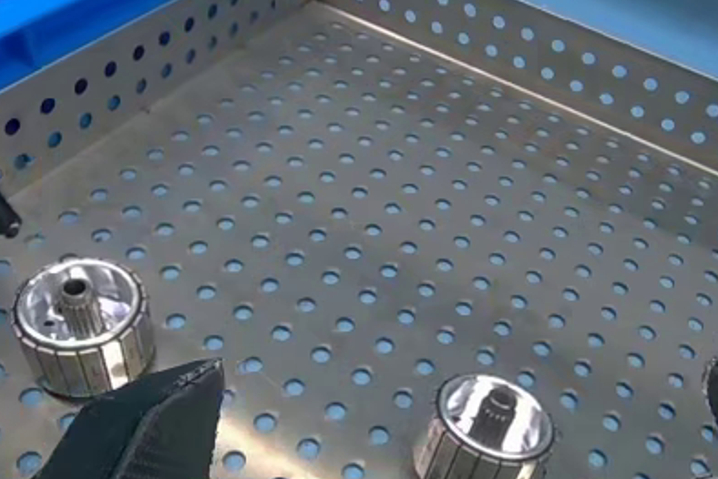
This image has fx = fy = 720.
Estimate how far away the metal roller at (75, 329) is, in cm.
20.7
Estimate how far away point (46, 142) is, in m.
0.28
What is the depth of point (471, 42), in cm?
39.0
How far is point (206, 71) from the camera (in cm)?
35.4
